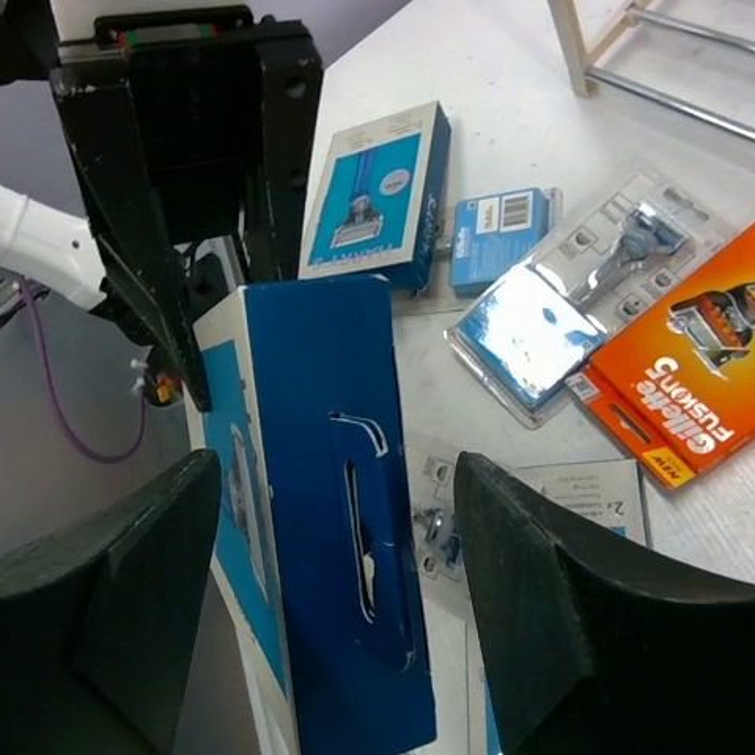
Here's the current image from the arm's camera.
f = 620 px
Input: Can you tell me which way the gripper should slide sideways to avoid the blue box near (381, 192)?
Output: Left
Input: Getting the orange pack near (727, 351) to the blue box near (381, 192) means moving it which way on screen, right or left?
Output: Left
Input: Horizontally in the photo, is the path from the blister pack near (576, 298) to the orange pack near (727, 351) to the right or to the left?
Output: Right
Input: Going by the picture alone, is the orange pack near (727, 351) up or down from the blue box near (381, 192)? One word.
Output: Down
